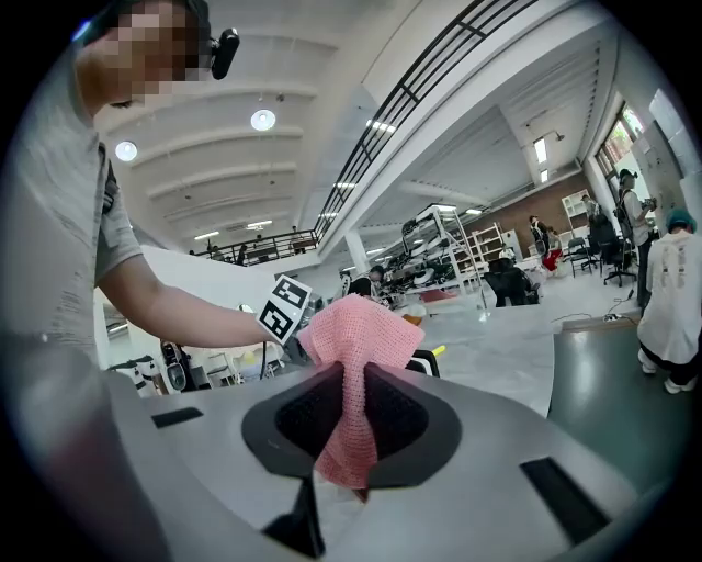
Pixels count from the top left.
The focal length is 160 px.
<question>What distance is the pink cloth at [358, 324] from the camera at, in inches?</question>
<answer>4.0 inches</answer>
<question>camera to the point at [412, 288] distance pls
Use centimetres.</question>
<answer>274.2 centimetres</answer>
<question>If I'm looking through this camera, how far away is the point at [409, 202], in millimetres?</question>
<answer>3630 millimetres</answer>
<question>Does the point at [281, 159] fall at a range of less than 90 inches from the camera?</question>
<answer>no</answer>
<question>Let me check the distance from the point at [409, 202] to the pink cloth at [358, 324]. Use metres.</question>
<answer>4.231 metres</answer>
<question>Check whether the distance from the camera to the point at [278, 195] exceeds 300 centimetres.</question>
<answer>yes</answer>
